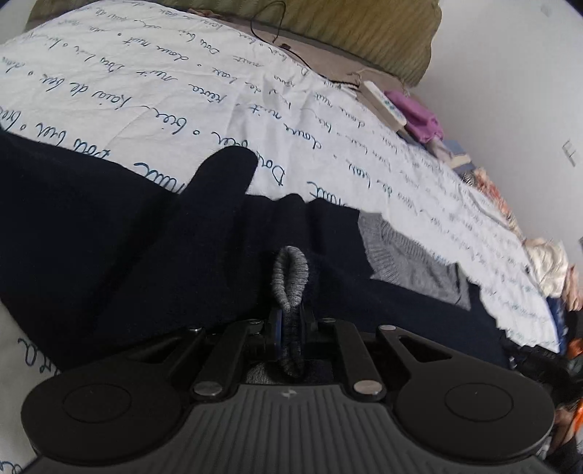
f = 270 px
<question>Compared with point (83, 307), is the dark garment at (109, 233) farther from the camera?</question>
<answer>yes</answer>
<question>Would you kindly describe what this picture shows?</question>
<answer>A black gripper is pinching a dark piece of clothing that lies on a white sheet with a small dark pattern, with a few colorful items near the far edge.</answer>
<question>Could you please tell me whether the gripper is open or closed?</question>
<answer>The gripper's jaws look closed or nearly closed, pinching some fabric between them.</answer>
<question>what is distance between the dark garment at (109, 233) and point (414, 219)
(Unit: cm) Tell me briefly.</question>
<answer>Somewhere around 32.5 centimeters.</answer>
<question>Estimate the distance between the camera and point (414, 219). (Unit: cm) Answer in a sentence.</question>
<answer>The depth is 32.4 centimeters.</answer>
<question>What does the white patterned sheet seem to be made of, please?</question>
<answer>Woven fabric, possibly cotton</answer>
